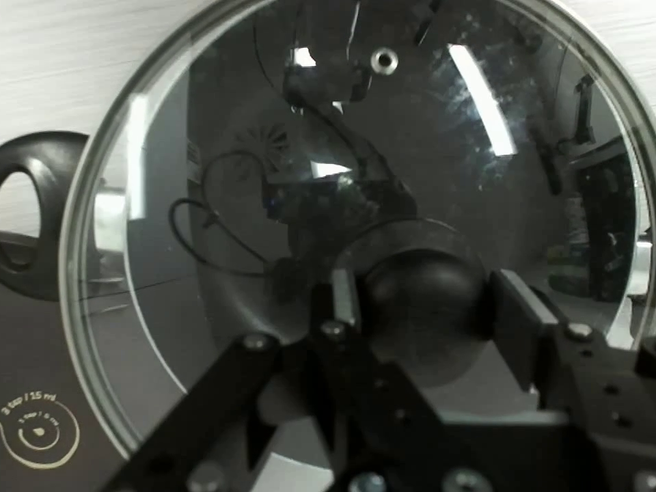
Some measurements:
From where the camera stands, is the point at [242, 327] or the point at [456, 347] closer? the point at [456, 347]
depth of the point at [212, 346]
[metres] 0.215 metres
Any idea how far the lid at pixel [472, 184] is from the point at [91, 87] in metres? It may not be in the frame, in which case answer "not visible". 0.256 metres
